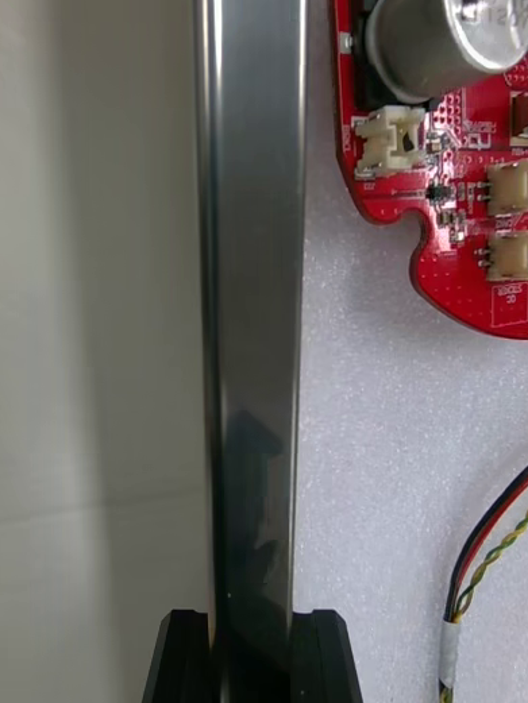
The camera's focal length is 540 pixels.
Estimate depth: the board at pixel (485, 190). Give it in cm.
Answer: 12.9 cm
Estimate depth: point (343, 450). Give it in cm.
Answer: 14.1 cm
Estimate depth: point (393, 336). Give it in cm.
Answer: 13.6 cm
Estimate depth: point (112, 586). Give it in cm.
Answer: 12.7 cm
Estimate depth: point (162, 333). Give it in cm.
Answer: 11.4 cm
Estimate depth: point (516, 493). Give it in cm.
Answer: 16.8 cm
